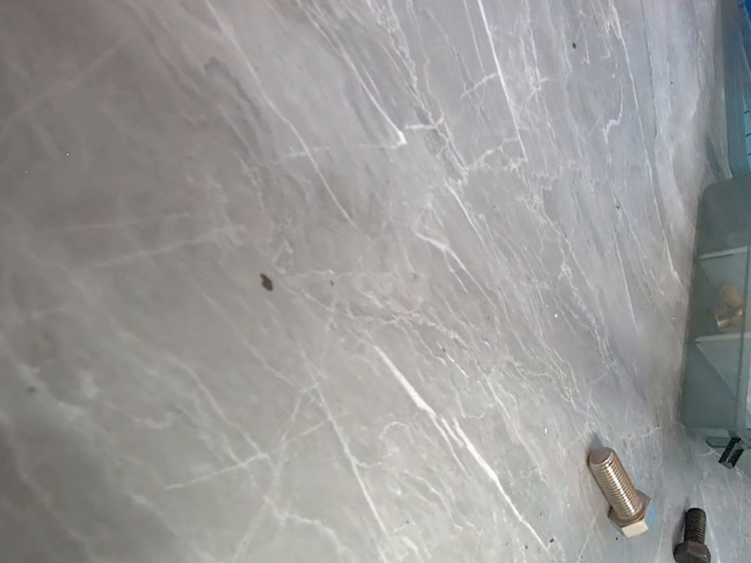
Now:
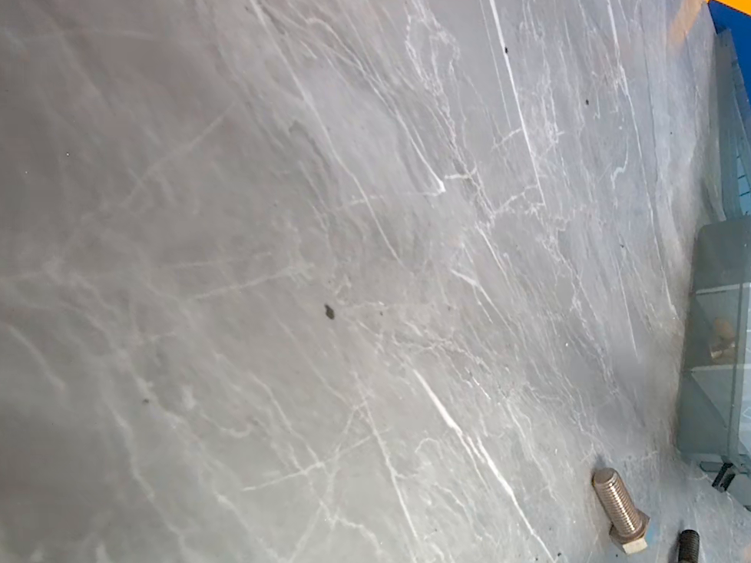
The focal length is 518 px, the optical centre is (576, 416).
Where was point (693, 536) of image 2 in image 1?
[699, 514]
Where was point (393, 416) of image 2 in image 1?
[351, 399]
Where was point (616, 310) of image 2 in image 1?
[611, 277]
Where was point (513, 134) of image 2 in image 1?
[487, 80]
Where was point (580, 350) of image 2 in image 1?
[571, 321]
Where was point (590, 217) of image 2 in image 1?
[580, 175]
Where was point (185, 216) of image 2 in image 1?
[71, 169]
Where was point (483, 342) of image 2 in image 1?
[457, 315]
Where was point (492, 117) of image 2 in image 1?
[461, 59]
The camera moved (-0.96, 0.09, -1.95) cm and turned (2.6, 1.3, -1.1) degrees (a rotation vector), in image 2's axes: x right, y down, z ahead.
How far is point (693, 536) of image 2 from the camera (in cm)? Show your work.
Match in image 1: (699, 514)
Lens distortion: small
Corrected for the turn = (699, 514) rotated by (-2.6, -1.3, 1.1) degrees = (686, 540)
Parallax in x = 686 - 693 = -7 px, too small to triangulate
Depth: about 41.7 cm
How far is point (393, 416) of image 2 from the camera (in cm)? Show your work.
Match in image 1: (351, 399)
Lens distortion: small
Corrected for the turn = (351, 399) rotated by (-2.6, -1.3, 1.1) degrees = (337, 418)
Parallax in x = 337 - 393 = -56 px
Pixels from centre = 337 - 576 = -239 px
Depth = (focal length * move right - pixels from centre * move ahead) / parallax = (518 * (-0.96) - (-239) * (-1.95)) / (-56) = (-497.28 - 466.05) / (-56) = -963.33 / (-56) = 17.2 cm
